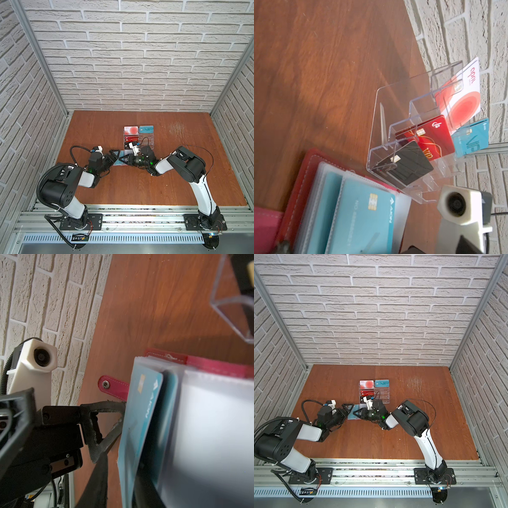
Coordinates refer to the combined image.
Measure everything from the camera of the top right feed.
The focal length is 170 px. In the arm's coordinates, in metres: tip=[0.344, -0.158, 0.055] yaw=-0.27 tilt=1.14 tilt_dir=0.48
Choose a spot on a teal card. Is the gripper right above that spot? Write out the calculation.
Teal card: pixel (361, 229)
Where the gripper would land: (345, 242)
Error right in the image: about 0.014 m
Error up in the image: about 0.005 m
Image right, in the arm's axes = (cos(yaw), sin(yaw)) = (cos(-0.27), sin(-0.27)) = (0.964, -0.267)
Image up, in the arm's axes = (-sin(yaw), cos(yaw)) = (0.267, 0.964)
Move = error right * image right + error up * image up = 0.014 * (0.964, -0.267) + 0.005 * (0.267, 0.964) = (0.015, 0.001) m
Target = tip + move = (0.344, -0.158) + (0.015, 0.001) = (0.359, -0.157) m
Distance to move = sqrt(0.015^2 + 0.001^2) = 0.015 m
Lined up (within 0.02 m)? 0.015 < 0.02, so yes
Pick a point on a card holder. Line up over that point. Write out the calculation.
Card holder: pixel (296, 197)
Where the gripper would land: (345, 242)
Error right in the image: about -0.018 m
Error up in the image: about 0.025 m
Image right, in the arm's axes = (cos(yaw), sin(yaw)) = (cos(-0.27), sin(-0.27)) = (0.964, -0.267)
Image up, in the arm's axes = (-sin(yaw), cos(yaw)) = (0.267, 0.964)
Move = error right * image right + error up * image up = -0.018 * (0.964, -0.267) + 0.025 * (0.267, 0.964) = (-0.011, 0.029) m
Target = tip + move = (0.344, -0.158) + (-0.011, 0.029) = (0.333, -0.129) m
Distance to move = sqrt((-0.011)^2 + 0.029^2) = 0.031 m
Lined up already (within 0.02 m)? 0.031 >= 0.02, so no
